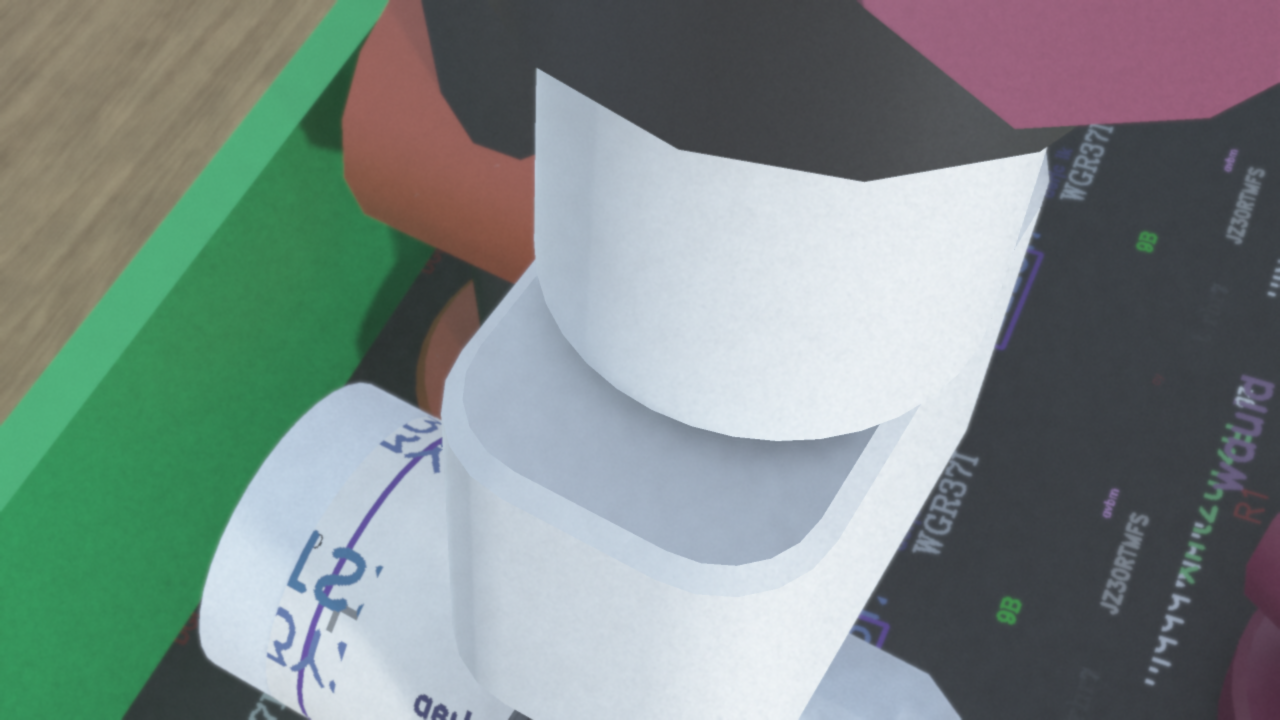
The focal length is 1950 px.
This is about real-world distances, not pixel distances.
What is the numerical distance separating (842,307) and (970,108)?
0.039 m

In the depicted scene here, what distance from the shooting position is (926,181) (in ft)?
0.630

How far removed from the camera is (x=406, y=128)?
0.645 metres

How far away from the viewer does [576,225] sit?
214 mm

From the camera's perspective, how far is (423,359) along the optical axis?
77.9cm

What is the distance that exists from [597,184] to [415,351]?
0.627 metres

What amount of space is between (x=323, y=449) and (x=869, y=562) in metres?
0.126

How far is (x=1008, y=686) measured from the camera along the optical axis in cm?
71.4

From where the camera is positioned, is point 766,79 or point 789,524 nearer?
point 766,79

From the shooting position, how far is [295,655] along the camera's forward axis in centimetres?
34.7

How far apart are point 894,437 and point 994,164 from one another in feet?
0.153

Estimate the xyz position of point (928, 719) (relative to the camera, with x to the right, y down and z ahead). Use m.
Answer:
(0.049, 0.061, 0.332)

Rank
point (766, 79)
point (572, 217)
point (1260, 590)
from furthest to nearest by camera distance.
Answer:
point (1260, 590), point (572, 217), point (766, 79)

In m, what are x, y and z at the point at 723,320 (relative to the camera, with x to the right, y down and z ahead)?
(0.009, -0.004, 0.209)

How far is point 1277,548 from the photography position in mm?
616

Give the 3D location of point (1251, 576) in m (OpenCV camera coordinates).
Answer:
(0.198, 0.070, 0.632)

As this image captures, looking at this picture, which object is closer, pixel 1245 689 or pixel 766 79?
pixel 766 79

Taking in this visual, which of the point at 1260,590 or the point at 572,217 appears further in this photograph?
the point at 1260,590

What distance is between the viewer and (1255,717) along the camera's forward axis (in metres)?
0.664

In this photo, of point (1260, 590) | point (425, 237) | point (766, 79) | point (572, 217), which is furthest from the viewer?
point (425, 237)

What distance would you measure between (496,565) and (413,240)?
0.608m

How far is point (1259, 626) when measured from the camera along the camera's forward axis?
27.00 inches

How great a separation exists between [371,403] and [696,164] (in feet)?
0.604
